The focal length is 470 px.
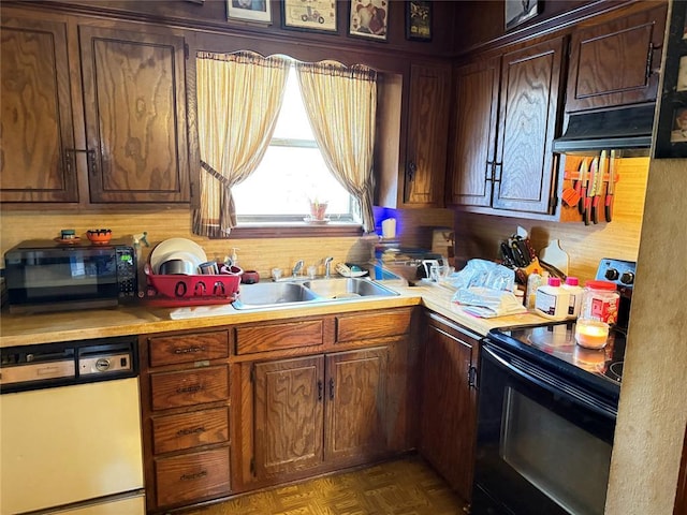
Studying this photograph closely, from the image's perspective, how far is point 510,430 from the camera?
71.9 inches

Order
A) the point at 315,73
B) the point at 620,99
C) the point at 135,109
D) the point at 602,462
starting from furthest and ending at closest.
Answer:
the point at 315,73
the point at 135,109
the point at 620,99
the point at 602,462

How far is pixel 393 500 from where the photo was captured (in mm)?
2264

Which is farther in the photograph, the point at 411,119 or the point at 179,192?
the point at 411,119

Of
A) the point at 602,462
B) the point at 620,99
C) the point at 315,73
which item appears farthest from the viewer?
the point at 315,73

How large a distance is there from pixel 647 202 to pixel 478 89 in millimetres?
1845

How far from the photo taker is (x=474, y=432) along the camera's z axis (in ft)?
6.80

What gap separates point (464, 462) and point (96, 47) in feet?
7.98

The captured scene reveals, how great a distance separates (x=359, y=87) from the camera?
9.00 ft

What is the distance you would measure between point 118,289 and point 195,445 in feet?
2.54

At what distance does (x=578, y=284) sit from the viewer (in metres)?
2.11

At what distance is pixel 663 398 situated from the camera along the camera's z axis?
33.2 inches

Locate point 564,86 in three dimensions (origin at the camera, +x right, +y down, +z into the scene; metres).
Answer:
(0.94, -0.73, 2.02)

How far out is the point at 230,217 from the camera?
2.56 m

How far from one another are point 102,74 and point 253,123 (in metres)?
0.76

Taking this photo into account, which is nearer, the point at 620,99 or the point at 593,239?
the point at 620,99

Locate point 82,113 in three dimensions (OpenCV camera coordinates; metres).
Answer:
(-1.12, -0.62, 2.03)

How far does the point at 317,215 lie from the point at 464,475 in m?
1.58

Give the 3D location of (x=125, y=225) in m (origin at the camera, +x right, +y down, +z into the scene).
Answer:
(-1.11, -0.16, 2.40)

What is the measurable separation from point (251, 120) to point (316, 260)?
87 centimetres

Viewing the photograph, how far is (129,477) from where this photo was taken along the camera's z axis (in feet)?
6.47

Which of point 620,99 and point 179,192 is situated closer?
point 620,99

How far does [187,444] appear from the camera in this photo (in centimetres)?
208
